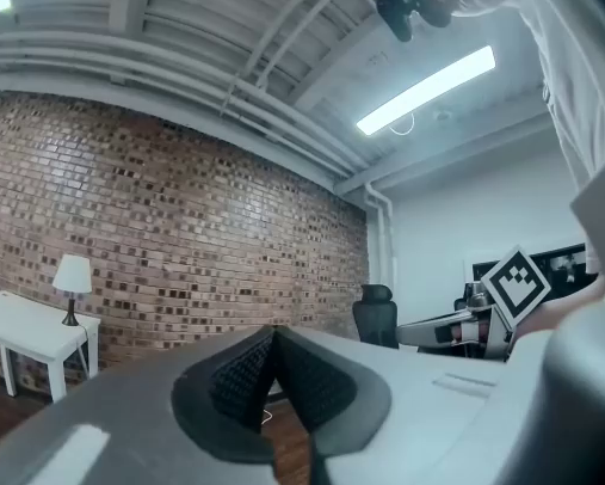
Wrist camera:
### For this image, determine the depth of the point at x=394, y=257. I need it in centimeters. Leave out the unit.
222.7

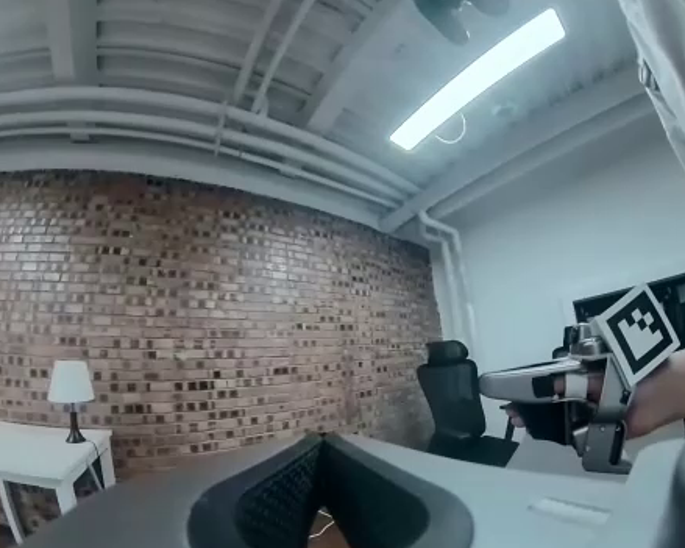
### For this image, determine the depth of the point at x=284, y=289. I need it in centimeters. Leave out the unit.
162.4

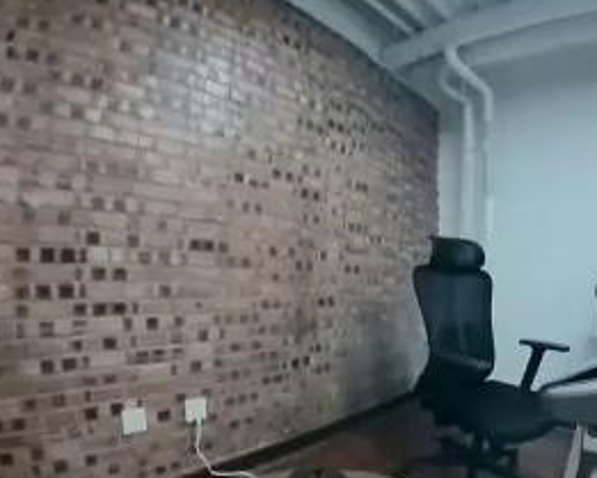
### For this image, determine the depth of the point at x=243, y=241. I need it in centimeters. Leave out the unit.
147.9

